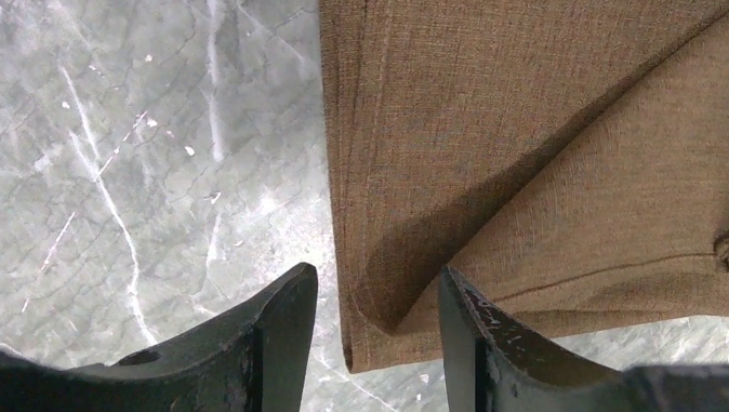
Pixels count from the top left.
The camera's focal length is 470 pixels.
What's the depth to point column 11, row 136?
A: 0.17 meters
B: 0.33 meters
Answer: A: 0.17 meters
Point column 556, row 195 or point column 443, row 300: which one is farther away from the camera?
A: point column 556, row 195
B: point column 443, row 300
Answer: A: point column 556, row 195
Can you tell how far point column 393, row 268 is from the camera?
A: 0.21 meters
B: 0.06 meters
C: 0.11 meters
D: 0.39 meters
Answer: A: 0.21 meters
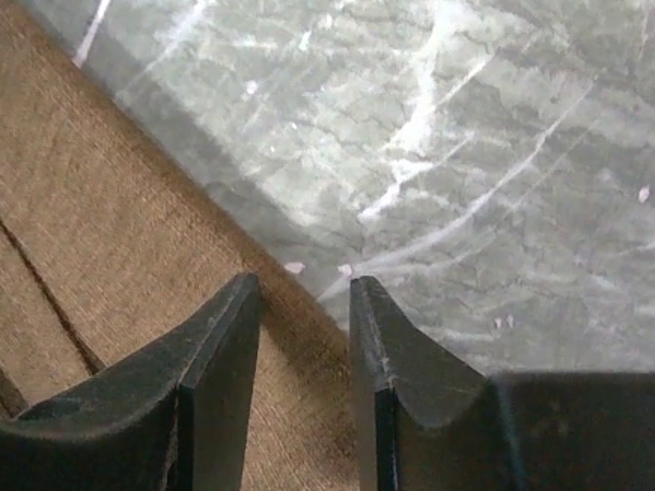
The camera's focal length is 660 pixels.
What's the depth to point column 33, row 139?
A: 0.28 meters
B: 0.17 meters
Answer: B: 0.17 meters
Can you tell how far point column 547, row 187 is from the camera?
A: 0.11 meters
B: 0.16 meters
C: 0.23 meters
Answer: B: 0.16 meters
